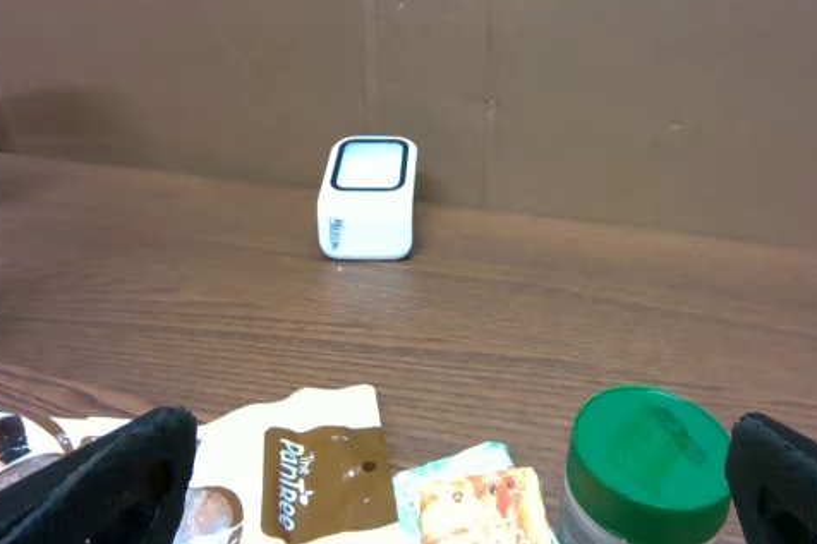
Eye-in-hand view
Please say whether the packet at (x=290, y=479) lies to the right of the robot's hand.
No
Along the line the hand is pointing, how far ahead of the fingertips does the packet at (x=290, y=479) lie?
Roughly 5.1 inches
